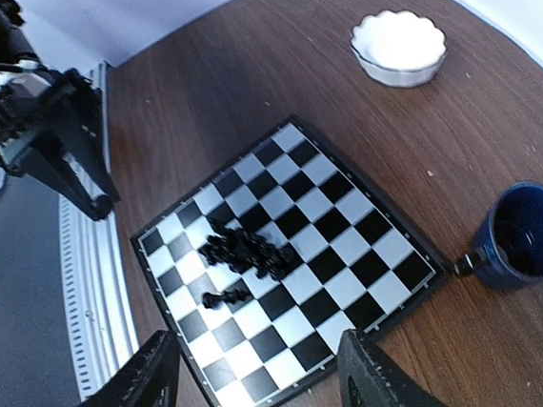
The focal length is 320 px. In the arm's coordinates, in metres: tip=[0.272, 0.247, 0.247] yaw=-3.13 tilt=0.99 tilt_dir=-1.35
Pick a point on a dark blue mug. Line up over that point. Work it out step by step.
Dark blue mug: at (513, 244)
Where the gripper would land: (329, 347)
Gap right in the image ≈ 0.213 m
Gap up in the image ≈ 0.069 m
Image right, in the arm's axes = (cos(yaw), sin(yaw)) = (cos(-3.13), sin(-3.13)) = (-1.000, -0.012)
Image up, in the arm's axes = (-sin(yaw), cos(yaw)) = (0.012, -1.000)
Move = gap right * image right + gap up * image up = 0.213 * (-1.000, -0.012) + 0.069 * (0.012, -1.000) = (-0.212, -0.072) m
Target = tip + move = (0.272, 0.247) + (-0.212, -0.072) = (0.060, 0.175) m
Distance to move = sqrt((-0.212)^2 + (-0.072)^2) = 0.224 m
Lined up before moving (within 0.02 m)? 0.224 >= 0.02, so no
